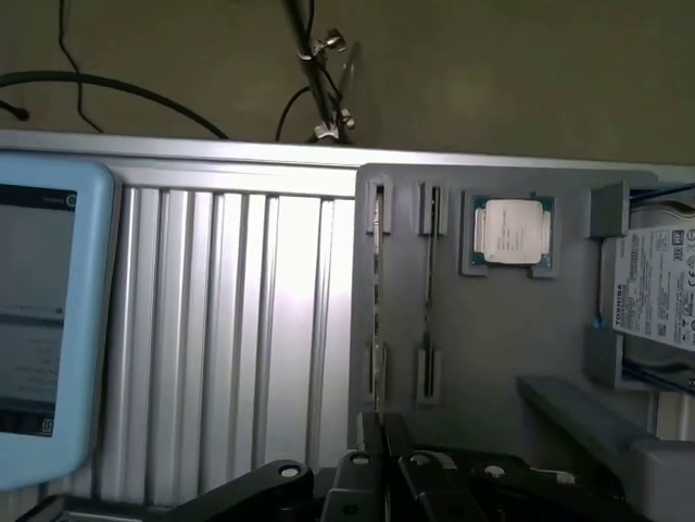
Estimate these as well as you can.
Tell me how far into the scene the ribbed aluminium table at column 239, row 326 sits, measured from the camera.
Close to 31 centimeters.

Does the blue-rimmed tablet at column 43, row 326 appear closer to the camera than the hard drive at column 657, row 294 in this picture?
nope

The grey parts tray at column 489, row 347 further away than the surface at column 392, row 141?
nope

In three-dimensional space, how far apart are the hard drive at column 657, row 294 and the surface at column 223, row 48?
Somewhere around 124 centimeters.

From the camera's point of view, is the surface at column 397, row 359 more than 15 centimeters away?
yep

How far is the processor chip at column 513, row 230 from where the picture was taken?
Somewhere near 28 centimeters.

